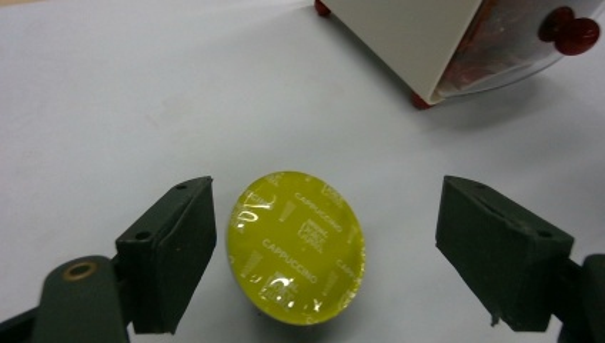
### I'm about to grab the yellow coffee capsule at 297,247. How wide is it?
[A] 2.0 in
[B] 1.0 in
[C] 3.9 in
[A] 2.0 in

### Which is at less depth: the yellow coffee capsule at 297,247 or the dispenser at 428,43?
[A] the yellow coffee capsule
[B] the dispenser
[A] the yellow coffee capsule

